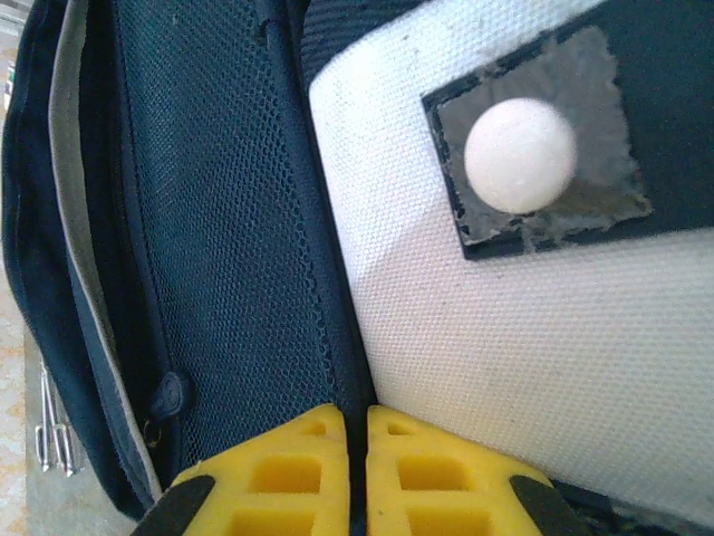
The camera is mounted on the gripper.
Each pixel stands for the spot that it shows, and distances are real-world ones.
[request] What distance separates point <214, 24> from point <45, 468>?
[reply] Around 0.487m.
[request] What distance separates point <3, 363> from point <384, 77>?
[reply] Around 0.638m.
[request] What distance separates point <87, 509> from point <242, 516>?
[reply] Around 0.399m.
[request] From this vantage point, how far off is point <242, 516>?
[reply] Around 0.058m.
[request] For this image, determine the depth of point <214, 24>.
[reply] Around 0.107m.
